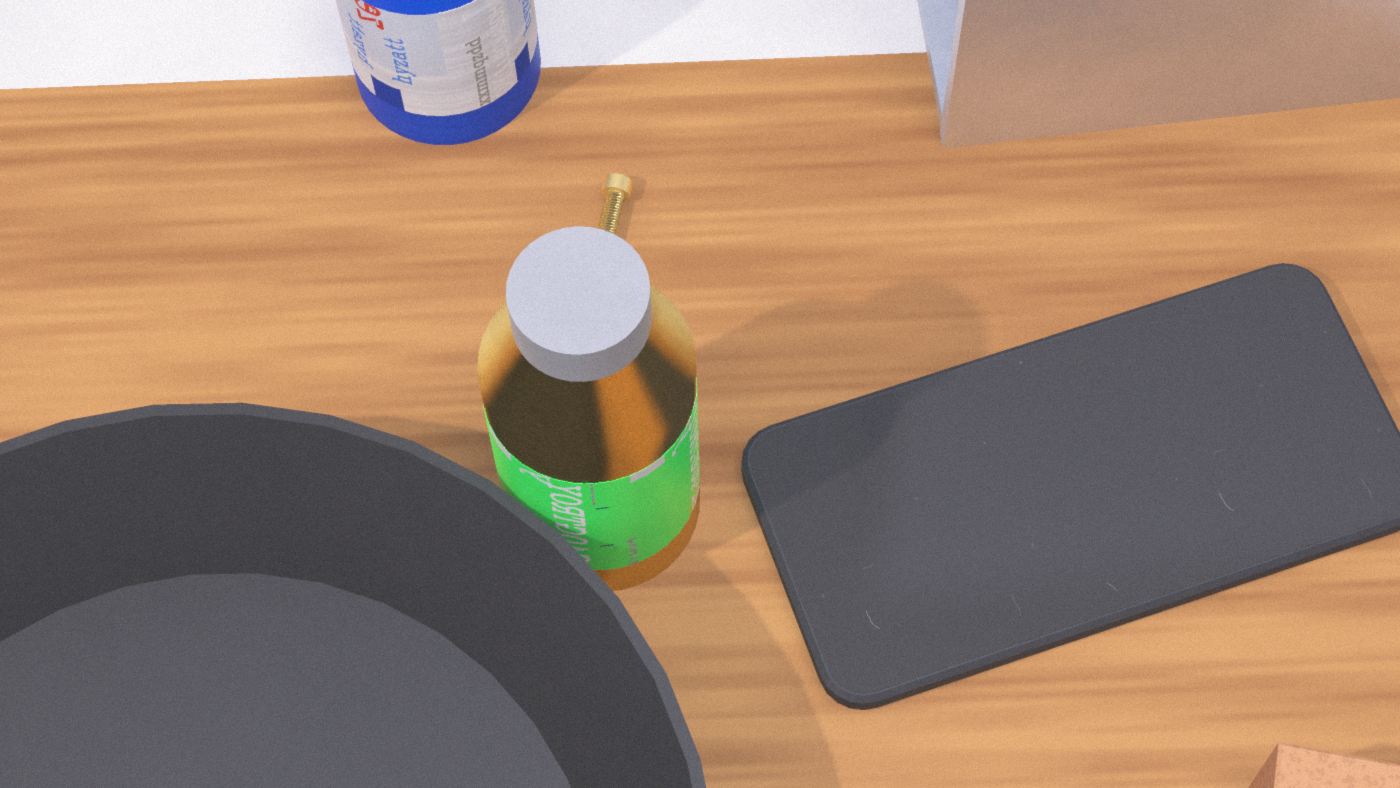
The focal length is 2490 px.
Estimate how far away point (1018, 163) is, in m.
0.660
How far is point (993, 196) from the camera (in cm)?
65.5
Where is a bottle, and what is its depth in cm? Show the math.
Pixel: (595, 403)
Opposite edges: (485, 414), (697, 403)
Size in pixels = √((697 - 485)² + (414 - 403)²) = 212 px
True size ≈ 4.6 cm
Distance from the camera = focal length × true size / size in pixels = 2490 × 4.6 / 212 = 54.0 cm
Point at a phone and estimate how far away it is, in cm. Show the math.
Pixel: (1074, 484)
Opposite edges: (781, 580), (1373, 383)
Size in pixels = √((1373 - 781)² + (580 - 383)²) = 624 px
True size ≈ 15.7 cm
Distance from the camera = focal length × true size / size in pixels = 2490 × 15.7 / 624 = 62.6 cm
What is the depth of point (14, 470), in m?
0.581
